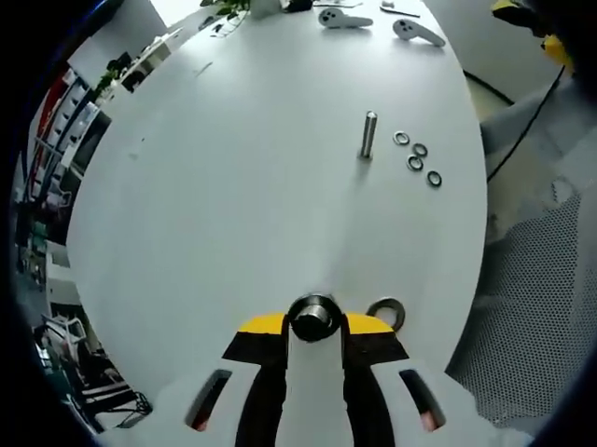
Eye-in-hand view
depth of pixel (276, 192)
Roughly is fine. 194 mm
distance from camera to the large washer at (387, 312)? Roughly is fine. 153 mm
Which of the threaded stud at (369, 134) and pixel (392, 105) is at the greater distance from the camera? pixel (392, 105)
